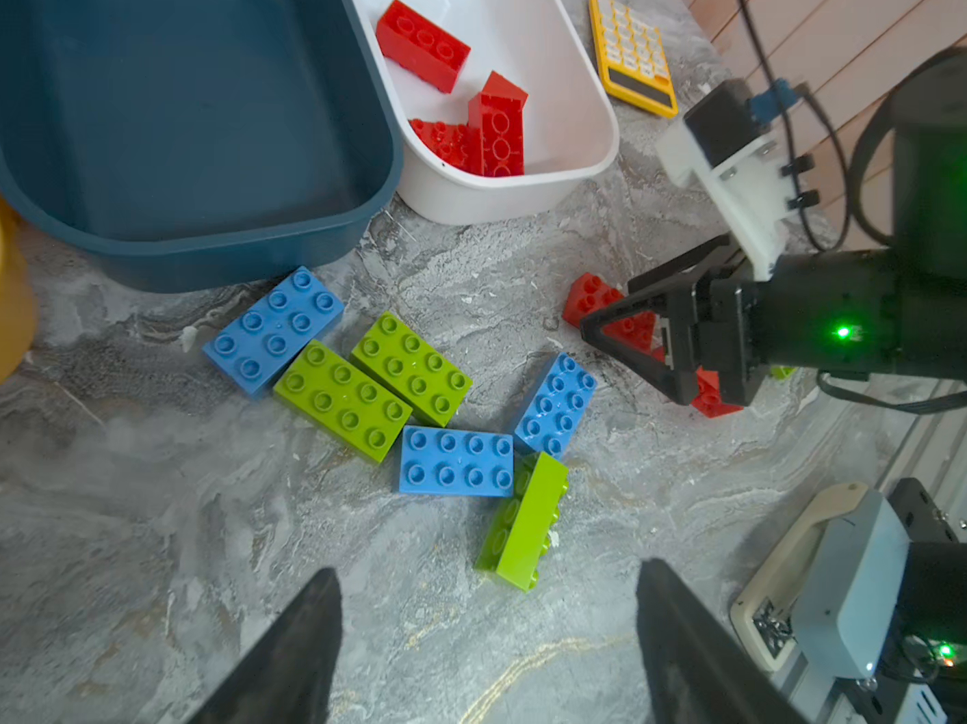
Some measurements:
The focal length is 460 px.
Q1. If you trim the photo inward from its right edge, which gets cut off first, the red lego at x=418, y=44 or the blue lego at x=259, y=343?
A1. the red lego

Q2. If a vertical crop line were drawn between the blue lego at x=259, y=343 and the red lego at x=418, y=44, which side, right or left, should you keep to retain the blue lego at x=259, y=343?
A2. left

